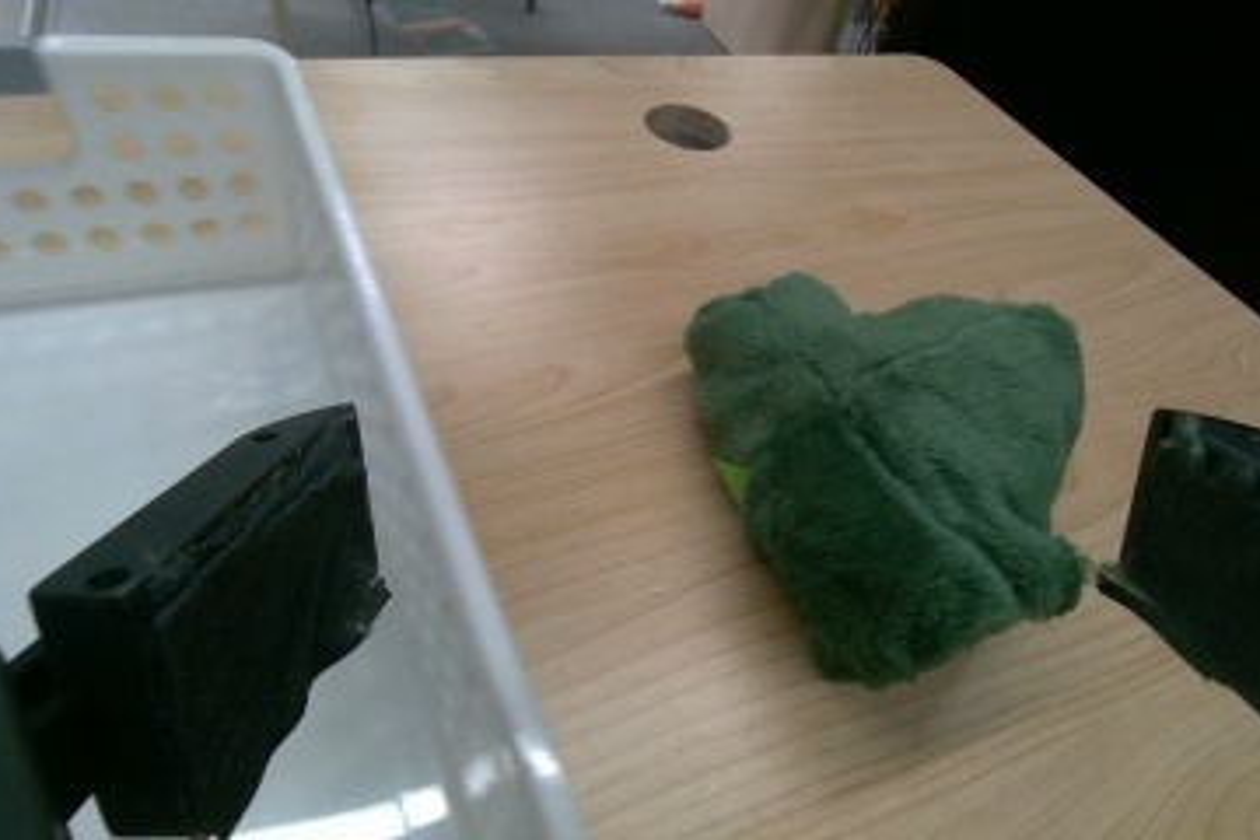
In a horizontally flipped, selfie-style version of this photo, is the green cloth at (894,418) on the right or left?
Answer: left
Turning the camera which way, right or left, would fail to move the green cloth at (894,418) toward the centre of the frame?
Answer: left
